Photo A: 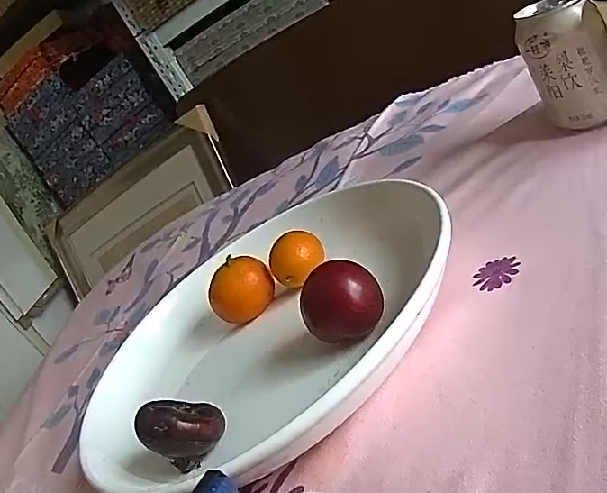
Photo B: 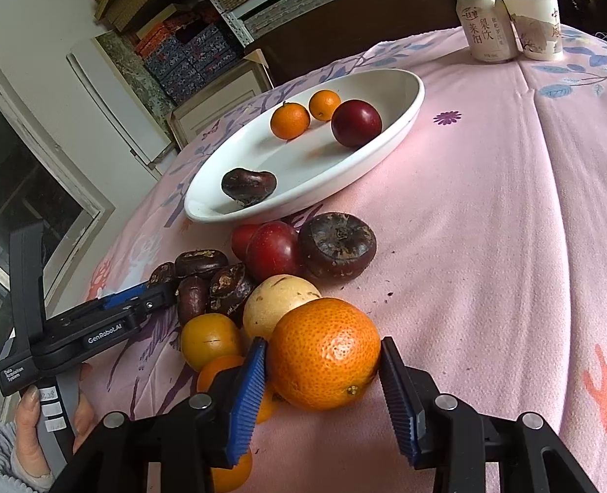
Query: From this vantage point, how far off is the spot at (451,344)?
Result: 11.1 cm
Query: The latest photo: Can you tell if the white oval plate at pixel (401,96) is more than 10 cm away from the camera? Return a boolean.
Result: True
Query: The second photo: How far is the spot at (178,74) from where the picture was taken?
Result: 132.9 cm
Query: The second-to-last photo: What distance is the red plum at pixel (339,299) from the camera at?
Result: 25.8 cm
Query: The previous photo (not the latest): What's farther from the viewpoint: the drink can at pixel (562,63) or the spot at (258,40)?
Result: The spot at (258,40)
